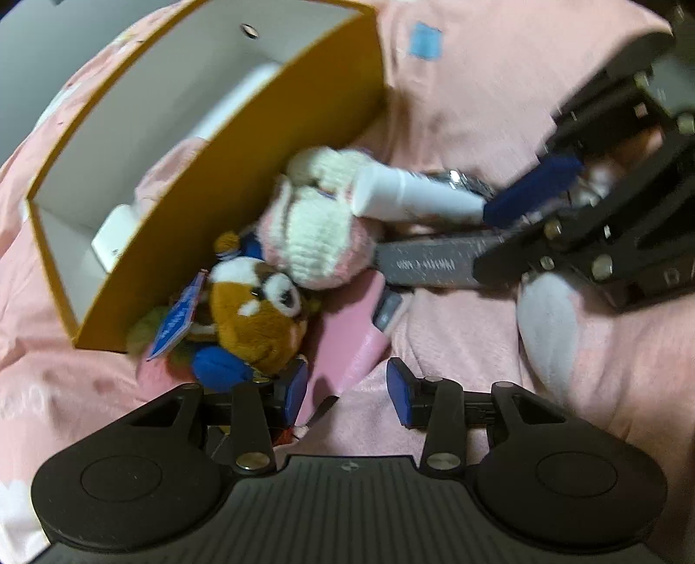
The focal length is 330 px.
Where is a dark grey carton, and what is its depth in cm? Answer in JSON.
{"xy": [429, 264], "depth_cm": 15.6}
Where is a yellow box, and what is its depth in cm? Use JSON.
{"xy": [243, 186], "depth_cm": 19.4}
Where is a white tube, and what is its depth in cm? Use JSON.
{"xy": [413, 200], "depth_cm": 14.9}
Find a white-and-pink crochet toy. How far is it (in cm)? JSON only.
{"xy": [316, 234], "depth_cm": 16.5}
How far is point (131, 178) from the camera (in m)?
0.308
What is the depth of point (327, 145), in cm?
23.3
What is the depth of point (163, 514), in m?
0.038
